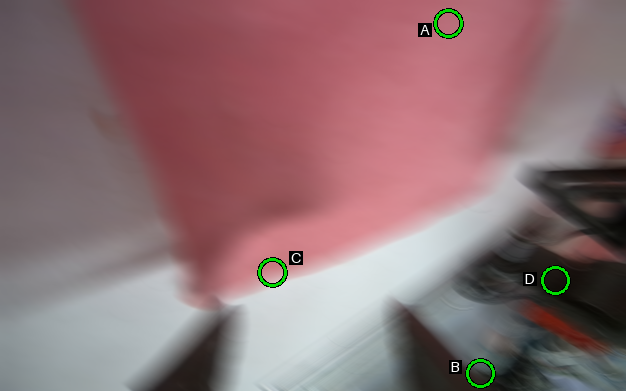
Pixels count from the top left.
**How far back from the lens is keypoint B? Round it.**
Maybe 62 cm.

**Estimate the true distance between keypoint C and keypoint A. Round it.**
About 15 cm, straight-line.

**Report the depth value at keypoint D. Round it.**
Close to 29 cm.

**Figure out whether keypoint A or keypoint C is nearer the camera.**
Keypoint A sits closer.

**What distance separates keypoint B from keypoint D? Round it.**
Just about 51 cm.

